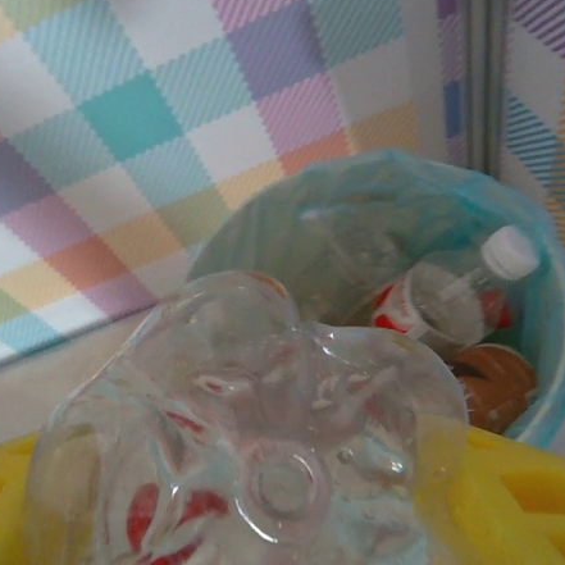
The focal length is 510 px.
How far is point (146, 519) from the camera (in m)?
0.07
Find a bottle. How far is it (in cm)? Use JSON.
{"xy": [446, 302], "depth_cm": 35.2}
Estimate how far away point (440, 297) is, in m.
0.35
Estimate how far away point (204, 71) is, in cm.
53.1
